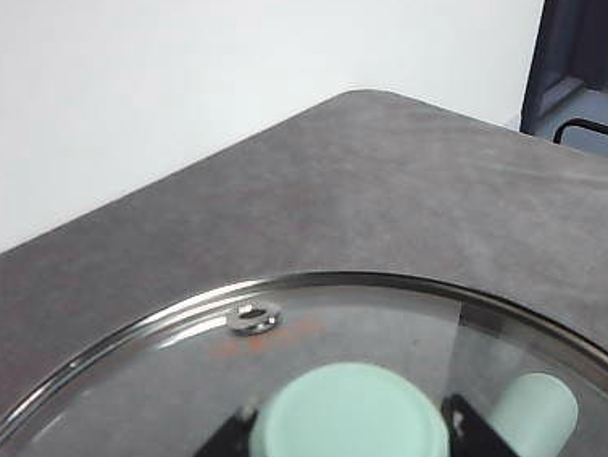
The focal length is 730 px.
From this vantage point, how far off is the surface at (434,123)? Maybe 81.8 cm.
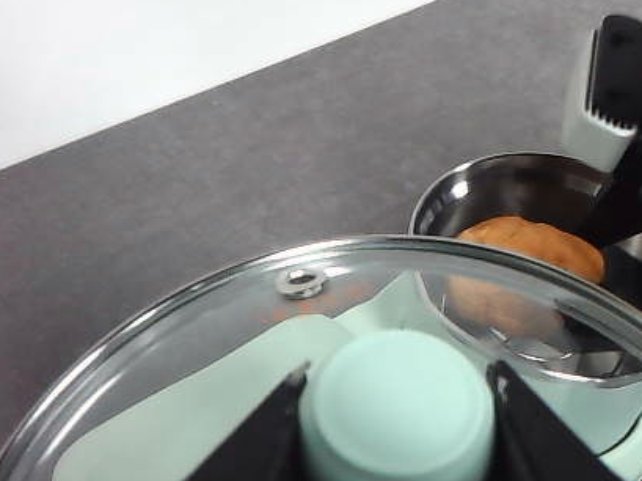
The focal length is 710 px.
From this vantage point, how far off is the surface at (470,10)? Maybe 80.8 cm.
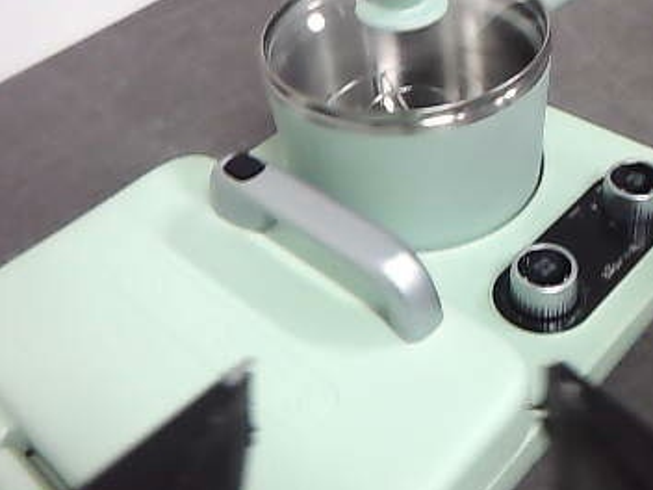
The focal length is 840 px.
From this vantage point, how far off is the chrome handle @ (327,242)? Maybe 37.8 cm.
